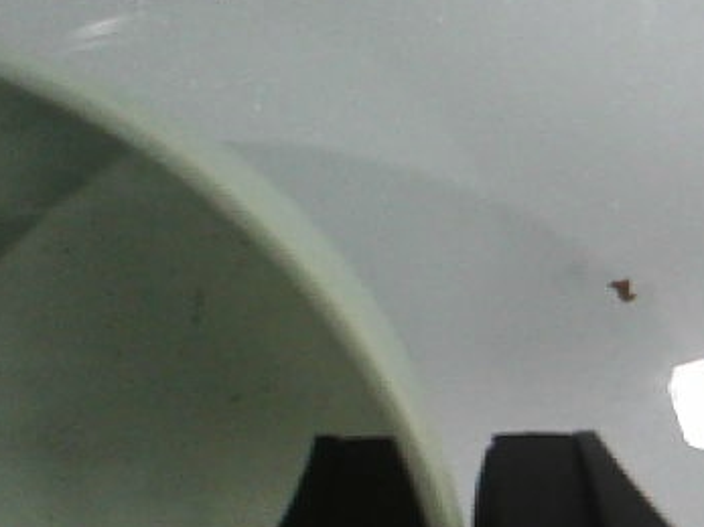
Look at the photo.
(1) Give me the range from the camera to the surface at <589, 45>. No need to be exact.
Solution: The camera sees the surface at <589, 45> at a depth of 15 cm.
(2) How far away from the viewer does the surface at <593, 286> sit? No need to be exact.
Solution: Along the camera's viewing axis, the surface at <593, 286> is 16 cm out.
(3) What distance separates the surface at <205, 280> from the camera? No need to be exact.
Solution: Along the camera's viewing axis, the surface at <205, 280> is 15 cm out.
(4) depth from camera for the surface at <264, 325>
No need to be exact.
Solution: The camera sees the surface at <264, 325> at a depth of 15 cm.
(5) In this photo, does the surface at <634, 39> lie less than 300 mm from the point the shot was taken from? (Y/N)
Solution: Y
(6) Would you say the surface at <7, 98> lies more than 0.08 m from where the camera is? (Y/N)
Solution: Y
